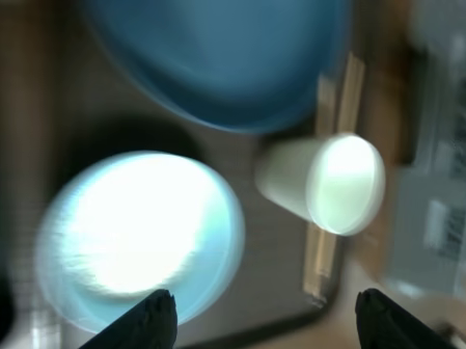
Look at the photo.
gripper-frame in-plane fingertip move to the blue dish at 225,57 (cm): left 3, up 5
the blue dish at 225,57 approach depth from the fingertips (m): 0.22
